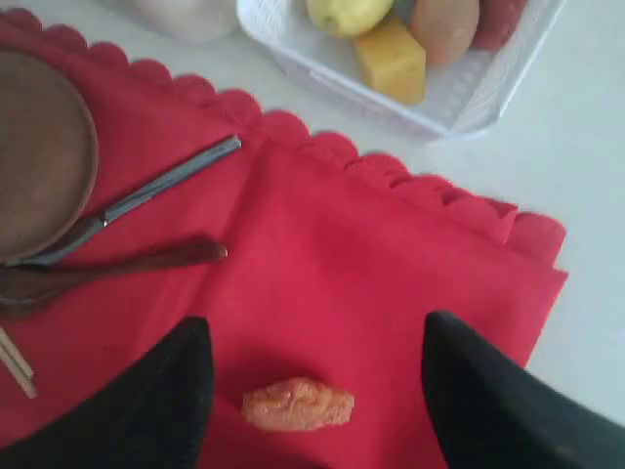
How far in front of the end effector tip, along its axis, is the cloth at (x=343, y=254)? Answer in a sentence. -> The along-axis distance from the fingertips to the cloth at (x=343, y=254) works out to 0.192 meters.
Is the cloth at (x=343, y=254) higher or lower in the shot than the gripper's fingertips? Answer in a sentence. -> In the shot, the cloth at (x=343, y=254) appears higher than the gripper's fingertips.
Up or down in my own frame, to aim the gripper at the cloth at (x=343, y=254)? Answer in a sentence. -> To aim directly at the cloth at (x=343, y=254), the end effector must shift, in its own frame, down.
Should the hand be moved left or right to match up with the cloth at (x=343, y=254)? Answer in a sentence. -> Measured against the claw, the cloth at (x=343, y=254) lies right.
